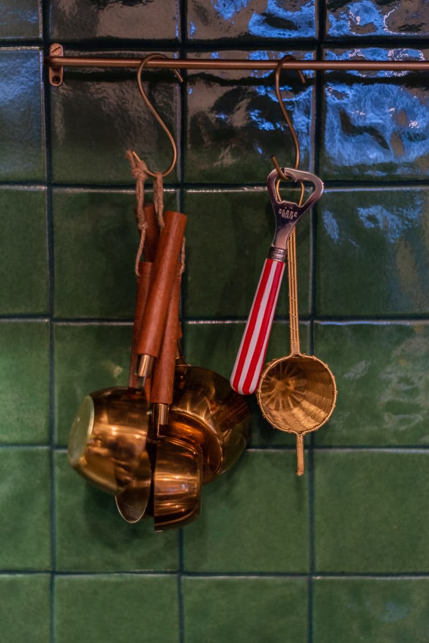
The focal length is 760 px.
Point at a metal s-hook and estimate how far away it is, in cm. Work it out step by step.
Location: (286, 117)
Opposite edges: (285, 57), (288, 180)
Apparent size = √((288 - 285)² + (180 - 57)²) = 123 px
Actual size ≈ 9.3 cm
Depth = focal length × actual size / apparent size = 760 × 9.3 / 123 = 57.5 cm
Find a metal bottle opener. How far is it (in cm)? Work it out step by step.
Location: (270, 282)
Opposite edges: (241, 393), (299, 169)
Apparent size = √((299 - 241)² + (393 - 169)²) = 231 px
Actual size ≈ 17.2 cm
Depth = focal length × actual size / apparent size = 760 × 17.2 / 231 = 56.6 cm
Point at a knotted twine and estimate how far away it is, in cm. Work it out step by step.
Location: (140, 198)
Opposite edges: (135, 152), (179, 273)
Apparent size = √((179 - 135)² + (273 - 152)²) = 129 px
Actual size ≈ 9.3 cm
Depth = focal length × actual size / apparent size = 760 × 9.3 / 129 = 54.8 cm
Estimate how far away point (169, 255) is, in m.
0.543
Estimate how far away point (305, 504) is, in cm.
64.1
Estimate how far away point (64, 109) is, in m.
0.616
